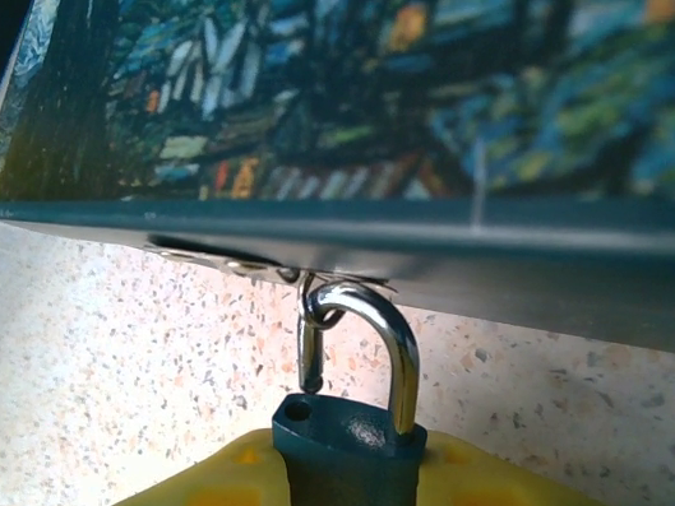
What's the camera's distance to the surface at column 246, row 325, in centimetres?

Roughly 15.8cm.

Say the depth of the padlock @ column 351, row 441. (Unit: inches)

3.0in or so.

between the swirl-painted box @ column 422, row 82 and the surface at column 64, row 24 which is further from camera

The surface at column 64, row 24.

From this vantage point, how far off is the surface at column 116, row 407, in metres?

The surface at column 116, row 407 sits about 0.201m away.

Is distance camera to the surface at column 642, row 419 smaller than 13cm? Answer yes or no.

Yes

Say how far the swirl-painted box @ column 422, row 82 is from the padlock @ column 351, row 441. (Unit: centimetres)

Roughly 5.7cm.

